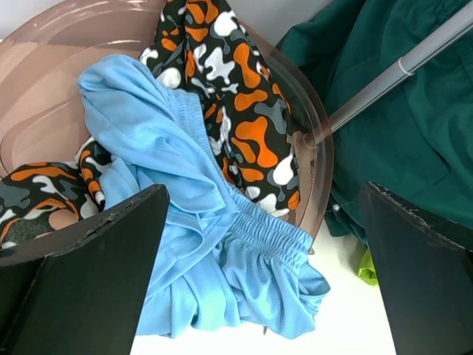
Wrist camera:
To line up with the translucent brown plastic bowl at x=66, y=23, the gripper must shift left.
The gap between the jaw tips and the light blue shorts at x=173, y=183 is about 25.9 centimetres.
